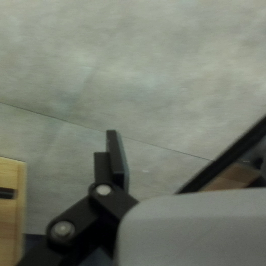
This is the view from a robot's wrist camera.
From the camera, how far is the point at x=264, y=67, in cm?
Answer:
37.8 centimetres
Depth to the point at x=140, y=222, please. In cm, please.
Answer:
7.6 centimetres
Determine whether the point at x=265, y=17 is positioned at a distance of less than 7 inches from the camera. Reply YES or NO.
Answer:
NO
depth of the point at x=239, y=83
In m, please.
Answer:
0.385 metres
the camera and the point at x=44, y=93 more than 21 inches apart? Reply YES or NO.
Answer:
NO
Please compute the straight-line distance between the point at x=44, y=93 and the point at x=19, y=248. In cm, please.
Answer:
18.0 centimetres
